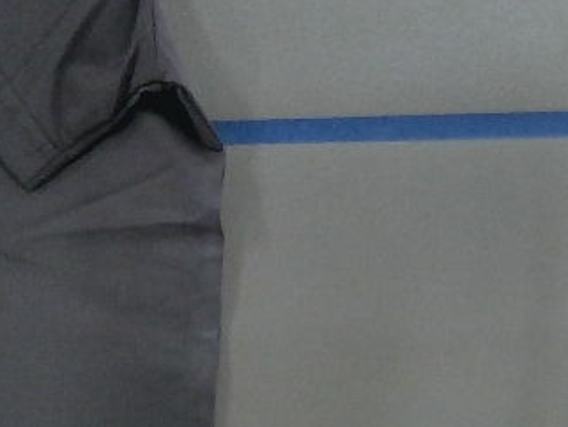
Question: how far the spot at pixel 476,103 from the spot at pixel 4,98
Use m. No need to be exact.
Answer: around 0.19 m

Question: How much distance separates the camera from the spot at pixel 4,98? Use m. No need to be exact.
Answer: around 0.34 m

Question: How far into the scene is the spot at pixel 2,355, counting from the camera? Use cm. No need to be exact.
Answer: around 33 cm

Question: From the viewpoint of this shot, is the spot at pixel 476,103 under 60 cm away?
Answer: yes

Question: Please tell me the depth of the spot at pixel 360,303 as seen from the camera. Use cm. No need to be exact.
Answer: around 32 cm

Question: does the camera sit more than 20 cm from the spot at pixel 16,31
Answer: yes

